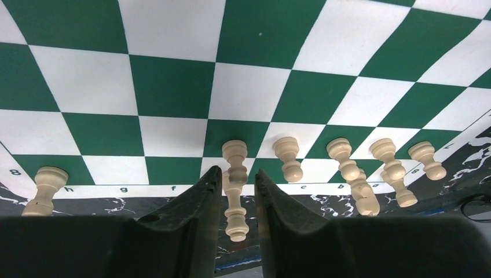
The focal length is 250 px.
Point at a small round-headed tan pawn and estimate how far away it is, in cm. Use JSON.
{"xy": [421, 150], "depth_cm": 18.3}
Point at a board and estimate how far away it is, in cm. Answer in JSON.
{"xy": [140, 81], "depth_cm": 11.6}
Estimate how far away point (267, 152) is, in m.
0.172
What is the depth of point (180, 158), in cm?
16.6
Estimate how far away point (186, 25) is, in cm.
9.8
